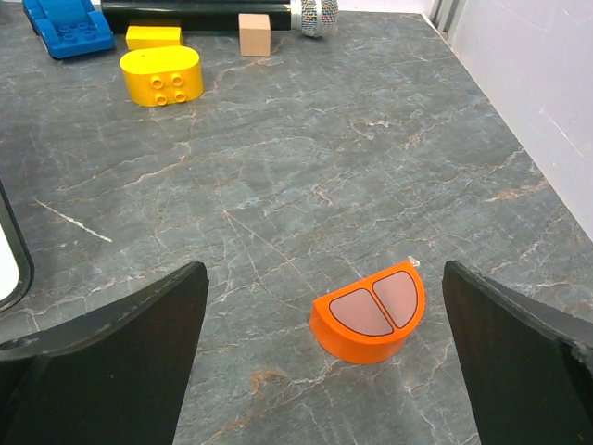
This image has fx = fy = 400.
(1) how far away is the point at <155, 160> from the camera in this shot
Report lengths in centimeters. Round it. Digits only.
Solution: 31
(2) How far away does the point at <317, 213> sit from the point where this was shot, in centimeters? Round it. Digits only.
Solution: 29
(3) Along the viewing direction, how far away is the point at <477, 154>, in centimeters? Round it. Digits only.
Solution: 34
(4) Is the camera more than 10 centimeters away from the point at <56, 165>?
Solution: yes
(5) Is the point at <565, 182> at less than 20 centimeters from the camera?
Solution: no
